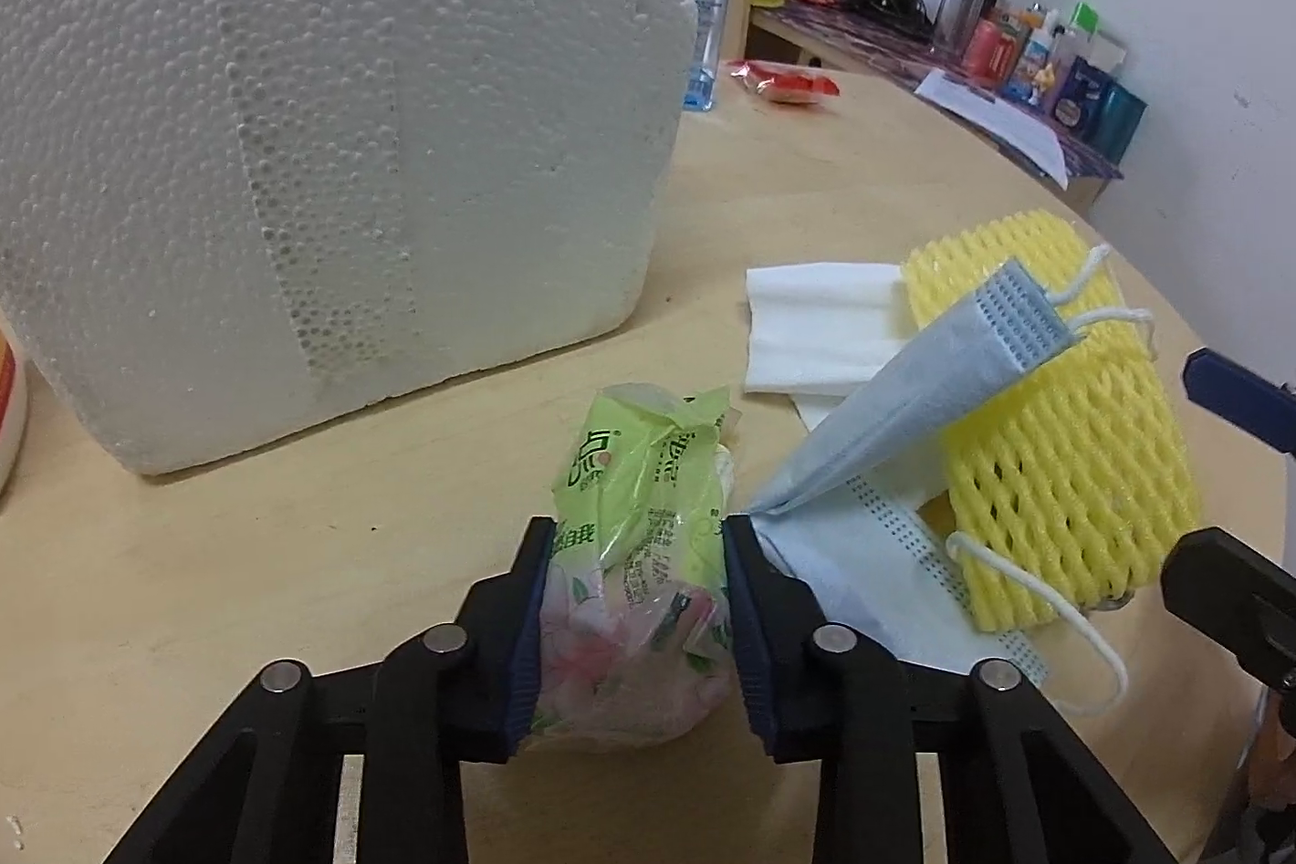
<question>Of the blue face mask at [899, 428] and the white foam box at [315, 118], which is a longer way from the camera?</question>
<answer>the blue face mask</answer>
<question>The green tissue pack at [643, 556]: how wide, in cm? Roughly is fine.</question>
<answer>3 centimeters</answer>
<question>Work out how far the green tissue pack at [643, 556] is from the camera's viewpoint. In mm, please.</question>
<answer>96 millimeters</answer>
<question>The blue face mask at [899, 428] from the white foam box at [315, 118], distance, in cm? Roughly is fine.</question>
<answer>13 centimeters</answer>
